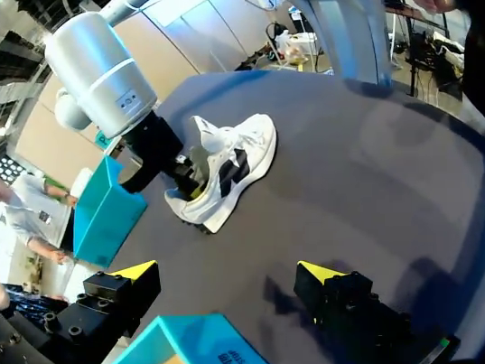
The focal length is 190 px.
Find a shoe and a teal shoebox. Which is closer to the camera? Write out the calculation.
Shoe: pixel (241, 151), depth ≈ 36.4 cm
Teal shoebox: pixel (107, 214), depth ≈ 48.8 cm
Depths: 36.4 < 48.8
Answer: shoe
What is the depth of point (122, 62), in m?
0.167
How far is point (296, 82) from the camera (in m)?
0.478
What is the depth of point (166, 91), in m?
2.008
